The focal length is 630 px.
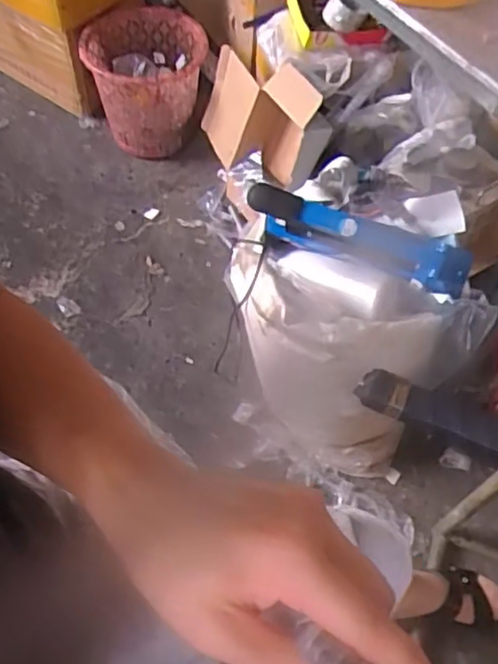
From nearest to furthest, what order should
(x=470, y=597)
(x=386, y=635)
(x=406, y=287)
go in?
(x=386, y=635) < (x=406, y=287) < (x=470, y=597)

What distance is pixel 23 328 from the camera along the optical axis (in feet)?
1.237

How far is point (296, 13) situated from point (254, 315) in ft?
2.453

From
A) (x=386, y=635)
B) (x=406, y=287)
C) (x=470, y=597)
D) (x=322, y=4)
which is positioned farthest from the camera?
(x=322, y=4)

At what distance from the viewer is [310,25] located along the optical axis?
1.312 metres

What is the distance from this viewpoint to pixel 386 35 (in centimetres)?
124.9

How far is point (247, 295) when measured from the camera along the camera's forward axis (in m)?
0.904

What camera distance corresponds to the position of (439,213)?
0.907 m

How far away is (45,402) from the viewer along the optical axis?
0.337 meters

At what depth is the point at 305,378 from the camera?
96.1 cm

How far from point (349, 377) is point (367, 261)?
16.0 cm

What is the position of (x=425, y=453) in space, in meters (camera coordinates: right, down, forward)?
(0.320, 0.219, 1.149)

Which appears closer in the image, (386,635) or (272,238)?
(386,635)

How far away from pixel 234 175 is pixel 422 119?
15.92 inches

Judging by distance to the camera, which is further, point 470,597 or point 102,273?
point 102,273

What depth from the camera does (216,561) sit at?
0.249m

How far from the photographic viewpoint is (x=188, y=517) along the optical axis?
26.6cm

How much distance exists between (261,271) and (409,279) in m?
0.202

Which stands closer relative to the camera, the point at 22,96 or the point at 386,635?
the point at 386,635

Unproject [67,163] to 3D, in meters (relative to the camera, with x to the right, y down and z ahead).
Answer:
(-0.443, -0.412, 1.527)

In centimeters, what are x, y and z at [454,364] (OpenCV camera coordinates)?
(31.4, 4.9, 96.6)

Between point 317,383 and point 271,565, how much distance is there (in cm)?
71.4

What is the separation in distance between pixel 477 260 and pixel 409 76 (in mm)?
385
